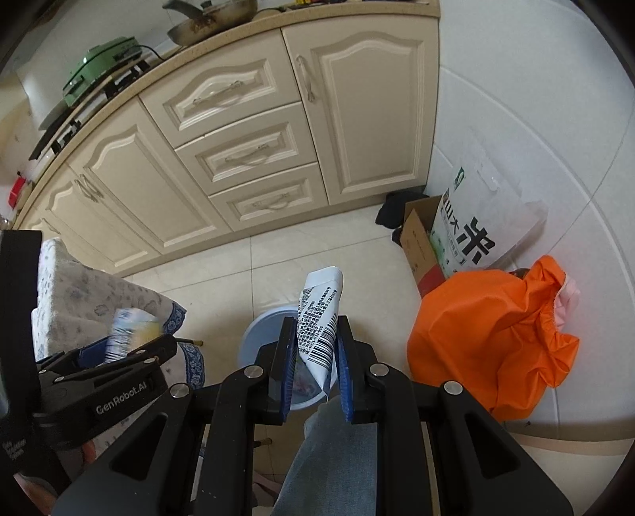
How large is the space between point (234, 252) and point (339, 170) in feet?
1.840

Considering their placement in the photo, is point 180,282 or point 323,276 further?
point 180,282

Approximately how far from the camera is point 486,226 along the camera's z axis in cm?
40.2

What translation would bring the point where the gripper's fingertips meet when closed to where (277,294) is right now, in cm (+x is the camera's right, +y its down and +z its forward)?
(-12.7, 8.6, 76.9)

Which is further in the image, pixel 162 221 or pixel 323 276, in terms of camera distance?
pixel 162 221

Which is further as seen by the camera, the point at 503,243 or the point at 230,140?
the point at 230,140

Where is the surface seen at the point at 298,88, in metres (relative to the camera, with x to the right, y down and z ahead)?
(-0.035, -0.446, 0.521)

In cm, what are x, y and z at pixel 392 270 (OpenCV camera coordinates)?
(28.9, 3.5, 85.0)

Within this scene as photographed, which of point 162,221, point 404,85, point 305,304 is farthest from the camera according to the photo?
point 162,221

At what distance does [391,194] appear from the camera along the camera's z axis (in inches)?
36.75

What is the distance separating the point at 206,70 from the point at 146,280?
1.077 meters

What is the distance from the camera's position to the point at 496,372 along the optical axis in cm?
34.2

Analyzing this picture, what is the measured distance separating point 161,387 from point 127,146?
29.77 inches

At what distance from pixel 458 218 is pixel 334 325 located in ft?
1.665

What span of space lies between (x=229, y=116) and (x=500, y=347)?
0.838 m

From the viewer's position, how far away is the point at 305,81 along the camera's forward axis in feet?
1.651

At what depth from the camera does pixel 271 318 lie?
59.4 centimetres

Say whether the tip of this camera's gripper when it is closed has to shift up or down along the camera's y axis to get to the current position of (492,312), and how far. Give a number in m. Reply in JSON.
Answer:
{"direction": "down", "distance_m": 0.050}

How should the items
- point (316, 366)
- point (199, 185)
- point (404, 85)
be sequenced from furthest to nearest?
point (199, 185) → point (404, 85) → point (316, 366)

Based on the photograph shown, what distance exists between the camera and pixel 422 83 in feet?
1.692

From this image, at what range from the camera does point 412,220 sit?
0.700m

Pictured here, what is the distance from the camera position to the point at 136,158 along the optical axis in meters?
0.574

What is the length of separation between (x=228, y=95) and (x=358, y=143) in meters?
0.416

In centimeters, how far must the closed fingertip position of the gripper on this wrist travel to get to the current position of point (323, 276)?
3.0

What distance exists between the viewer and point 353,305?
820mm

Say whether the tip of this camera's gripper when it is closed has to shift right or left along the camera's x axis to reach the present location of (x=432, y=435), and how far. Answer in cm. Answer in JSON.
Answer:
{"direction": "right", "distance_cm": 3.6}

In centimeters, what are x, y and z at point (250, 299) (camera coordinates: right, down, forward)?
(-23.4, 14.7, 91.2)
